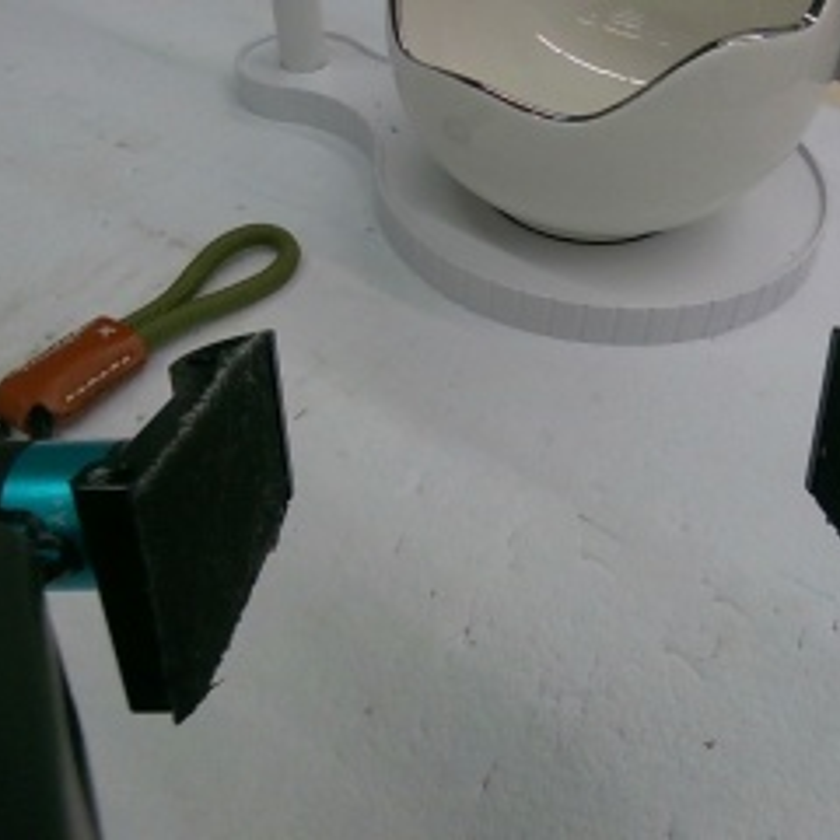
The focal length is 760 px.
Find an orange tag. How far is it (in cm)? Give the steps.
Position in the image: (96, 358)
Opposite edges: (5, 422), (133, 329)
Apparent size = sqrt((133 - 5)**2 + (422 - 329)**2) = 158 px
Actual size ~ 4.1 cm
Distance from the camera = focal length * actual size / apparent size = 760 * 4.1 / 158 = 19.7 cm
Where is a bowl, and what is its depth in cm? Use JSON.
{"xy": [607, 113], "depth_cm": 18.8}
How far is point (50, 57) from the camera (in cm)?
35.0
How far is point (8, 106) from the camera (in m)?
0.321
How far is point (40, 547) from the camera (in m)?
0.079
